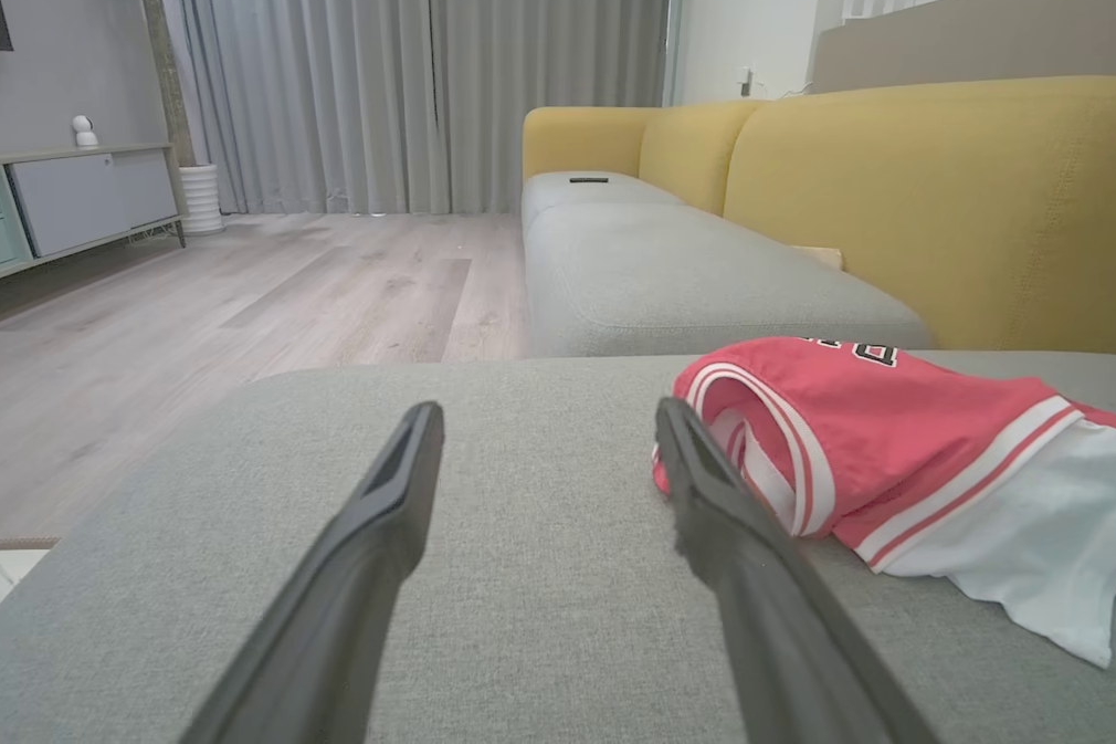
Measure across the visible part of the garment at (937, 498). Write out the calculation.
True span ≈ 11.2 cm
Endpoints: (906, 575), (988, 379)
Apparent span = sqrt((988 - 906)^2 + (575 - 379)^2) = 212 px
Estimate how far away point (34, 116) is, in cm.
220.8
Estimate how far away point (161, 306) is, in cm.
187.0
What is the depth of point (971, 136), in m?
0.781
